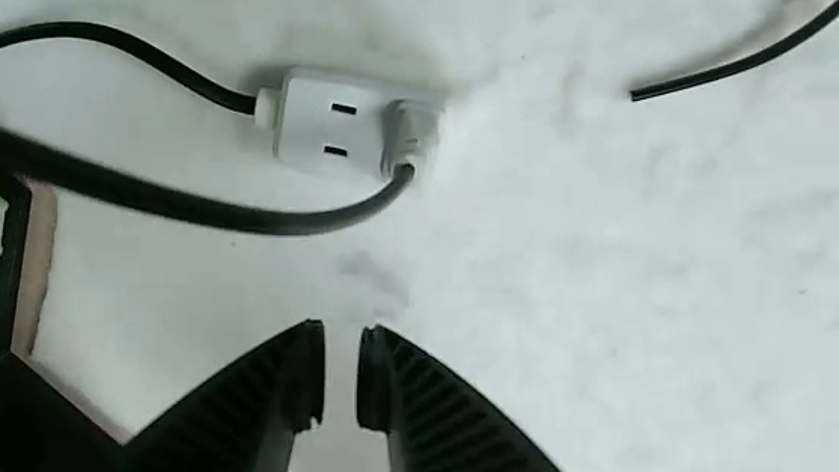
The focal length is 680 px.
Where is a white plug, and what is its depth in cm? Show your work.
Position in the image: (338, 124)
Opposite edges: (257, 111), (436, 140)
Size in the image = √((436 − 257)² + (140 − 111)²) = 181 px
Physical size ≈ 5.4 cm
Distance = focal length × physical size / size in the image = 680 × 5.4 / 181 = 20.3 cm
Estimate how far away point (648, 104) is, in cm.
20.2
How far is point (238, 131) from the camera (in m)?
0.208
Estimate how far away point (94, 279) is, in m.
0.225
